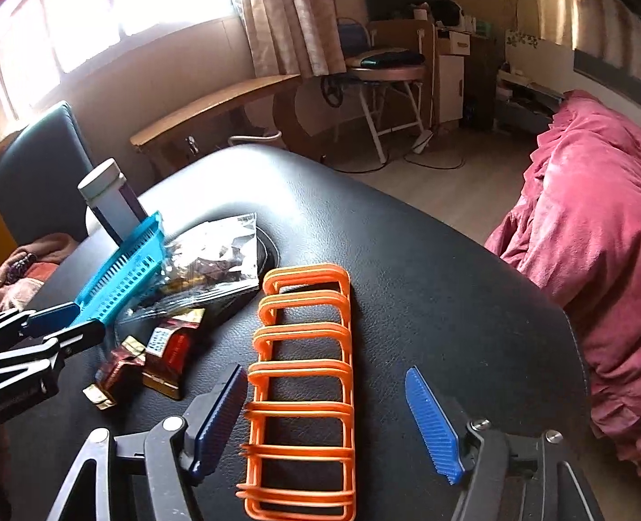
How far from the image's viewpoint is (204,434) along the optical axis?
0.062 m

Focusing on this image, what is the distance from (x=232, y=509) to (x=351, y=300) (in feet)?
0.446

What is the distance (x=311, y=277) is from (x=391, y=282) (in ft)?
0.167

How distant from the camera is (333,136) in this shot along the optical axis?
153.8 cm

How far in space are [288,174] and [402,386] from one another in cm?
24.0

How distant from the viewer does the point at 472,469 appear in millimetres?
48

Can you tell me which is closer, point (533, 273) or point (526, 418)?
point (526, 418)

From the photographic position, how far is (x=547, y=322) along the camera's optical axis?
124 millimetres

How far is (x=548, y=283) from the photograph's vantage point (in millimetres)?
224

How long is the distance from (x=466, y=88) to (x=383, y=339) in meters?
2.035

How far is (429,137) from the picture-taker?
4.376 feet

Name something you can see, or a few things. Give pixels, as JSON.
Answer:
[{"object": "pink bed", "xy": [618, 267]}, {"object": "orange wire rack", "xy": [304, 393]}]

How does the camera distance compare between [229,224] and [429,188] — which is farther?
[429,188]

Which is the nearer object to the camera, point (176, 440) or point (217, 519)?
point (176, 440)

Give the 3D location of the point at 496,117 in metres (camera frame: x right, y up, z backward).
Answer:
(1.247, 1.086, -1.503)

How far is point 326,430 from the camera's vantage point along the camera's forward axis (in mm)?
112

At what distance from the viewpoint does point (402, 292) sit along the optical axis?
160mm

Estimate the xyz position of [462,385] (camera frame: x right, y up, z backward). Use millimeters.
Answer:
(71, -61, -114)
